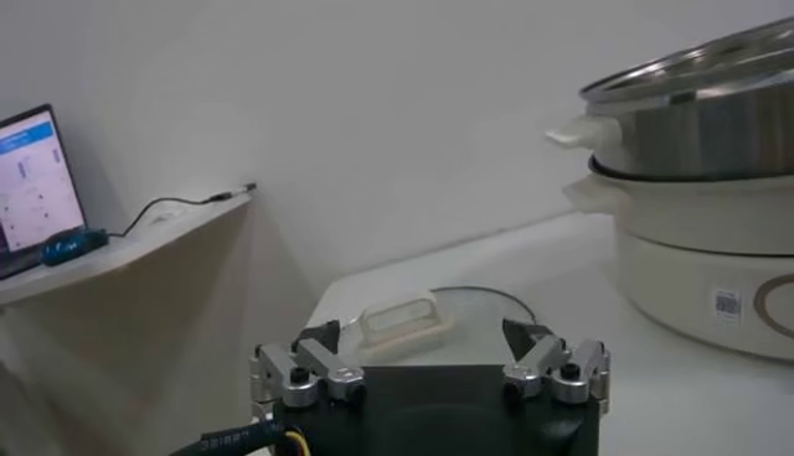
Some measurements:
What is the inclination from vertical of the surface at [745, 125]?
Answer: 1°
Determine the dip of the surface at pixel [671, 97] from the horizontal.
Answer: 88°
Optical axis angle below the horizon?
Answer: 15°
